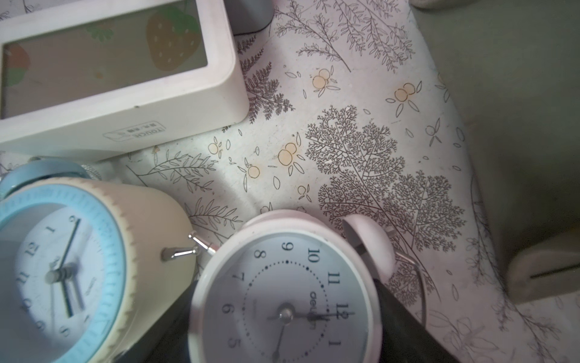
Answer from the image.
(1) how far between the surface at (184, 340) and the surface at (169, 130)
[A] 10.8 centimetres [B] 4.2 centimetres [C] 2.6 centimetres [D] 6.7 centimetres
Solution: A
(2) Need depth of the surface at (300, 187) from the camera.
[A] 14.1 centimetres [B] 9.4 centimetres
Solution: A
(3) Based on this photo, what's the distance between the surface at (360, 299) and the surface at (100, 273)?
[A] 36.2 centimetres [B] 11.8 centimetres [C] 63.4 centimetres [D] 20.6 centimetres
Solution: B
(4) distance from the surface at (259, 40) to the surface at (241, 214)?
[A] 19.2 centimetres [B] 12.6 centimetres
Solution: B
